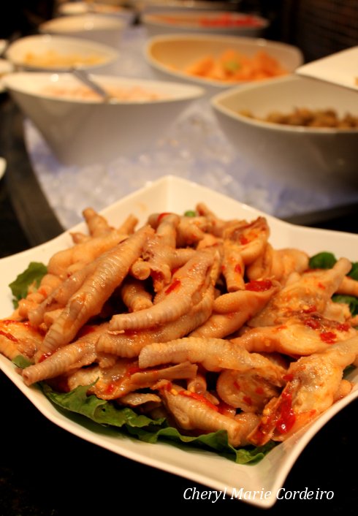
the white bowl at x=97, y=117 camera distance: 1.034 m
camera-to-blurred background dish at x=219, y=58 distance: 1.386 m
point-to-point distance the green lettuce leaf at x=148, y=425–the blurred background dish at x=219, y=58: 0.856 m
camera depth of the green lettuce leaf at x=148, y=425: 0.667 m
the spot at x=193, y=55 camera range: 1.418 m
true distance the white bowl at x=97, y=117 to the spot at x=163, y=47: 0.385 m
closest between the spot at x=134, y=352 and the spot at x=163, y=47: the spot at x=134, y=352
